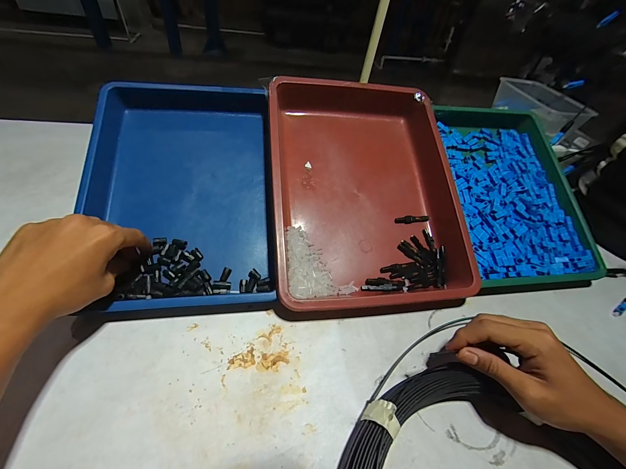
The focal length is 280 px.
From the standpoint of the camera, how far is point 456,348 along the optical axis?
0.901ft

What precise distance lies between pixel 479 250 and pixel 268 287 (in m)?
0.311

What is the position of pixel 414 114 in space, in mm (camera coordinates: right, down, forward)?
(175, -208, 479)

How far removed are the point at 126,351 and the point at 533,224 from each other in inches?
23.31

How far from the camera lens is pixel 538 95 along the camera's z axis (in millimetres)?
636

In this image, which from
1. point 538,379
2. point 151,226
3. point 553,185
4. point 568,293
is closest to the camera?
point 538,379

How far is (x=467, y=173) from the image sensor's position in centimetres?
46.4

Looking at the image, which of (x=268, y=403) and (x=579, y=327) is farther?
(x=579, y=327)

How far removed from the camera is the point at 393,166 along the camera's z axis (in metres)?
0.463

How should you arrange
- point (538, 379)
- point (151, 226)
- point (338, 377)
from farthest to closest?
point (151, 226)
point (338, 377)
point (538, 379)

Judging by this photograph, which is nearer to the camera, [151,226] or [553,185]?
[151,226]

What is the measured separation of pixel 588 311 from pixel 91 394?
0.616 metres

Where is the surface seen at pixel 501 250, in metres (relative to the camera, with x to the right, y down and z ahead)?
(0.286, 0.025, 0.420)

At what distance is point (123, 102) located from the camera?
408 millimetres

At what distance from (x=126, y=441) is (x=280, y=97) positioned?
447 millimetres

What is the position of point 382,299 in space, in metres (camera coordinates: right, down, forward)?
(0.086, 0.080, 0.338)

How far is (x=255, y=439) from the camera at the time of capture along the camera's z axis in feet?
0.828

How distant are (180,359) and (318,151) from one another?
344mm

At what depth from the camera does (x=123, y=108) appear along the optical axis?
16.08 inches

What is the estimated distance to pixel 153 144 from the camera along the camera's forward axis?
0.404 meters

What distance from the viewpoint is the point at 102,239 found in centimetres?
24.8

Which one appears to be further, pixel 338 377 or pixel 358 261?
pixel 358 261

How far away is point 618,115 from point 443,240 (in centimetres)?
44.8
